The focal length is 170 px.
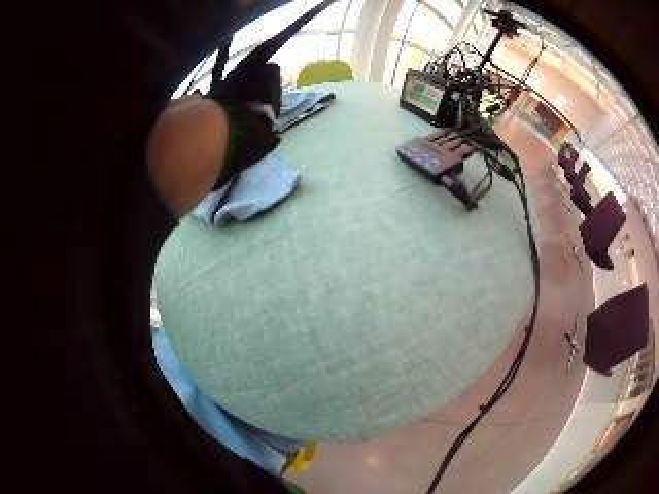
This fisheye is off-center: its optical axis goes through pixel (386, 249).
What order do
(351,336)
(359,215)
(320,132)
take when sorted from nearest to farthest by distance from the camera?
(351,336)
(359,215)
(320,132)

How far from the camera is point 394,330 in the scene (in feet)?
0.400

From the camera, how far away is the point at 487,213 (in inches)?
7.54

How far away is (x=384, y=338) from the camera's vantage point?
118mm

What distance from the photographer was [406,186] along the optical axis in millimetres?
186

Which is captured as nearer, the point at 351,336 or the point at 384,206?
the point at 351,336

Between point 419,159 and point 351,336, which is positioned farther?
point 419,159

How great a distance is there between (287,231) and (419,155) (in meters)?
0.172

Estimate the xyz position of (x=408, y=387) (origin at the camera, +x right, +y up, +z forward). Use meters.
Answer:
(0.018, -0.110, 0.102)

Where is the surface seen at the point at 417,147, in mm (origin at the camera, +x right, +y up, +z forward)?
(40, 132, 191)

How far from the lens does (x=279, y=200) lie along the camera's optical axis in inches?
6.08

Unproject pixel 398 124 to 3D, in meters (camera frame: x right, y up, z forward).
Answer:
(0.023, 0.233, 0.259)

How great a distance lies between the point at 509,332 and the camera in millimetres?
132

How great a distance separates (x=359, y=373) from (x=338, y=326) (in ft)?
0.133

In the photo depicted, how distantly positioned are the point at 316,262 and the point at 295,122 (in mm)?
290

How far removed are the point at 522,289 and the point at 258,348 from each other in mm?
275

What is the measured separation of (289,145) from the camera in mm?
199

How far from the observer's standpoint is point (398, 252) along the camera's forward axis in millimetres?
151

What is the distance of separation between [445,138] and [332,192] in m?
0.169

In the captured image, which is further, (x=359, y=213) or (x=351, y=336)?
(x=359, y=213)

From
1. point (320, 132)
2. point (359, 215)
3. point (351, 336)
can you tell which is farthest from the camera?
point (320, 132)

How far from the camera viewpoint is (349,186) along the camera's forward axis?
174 mm

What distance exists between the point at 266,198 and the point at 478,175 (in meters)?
0.295
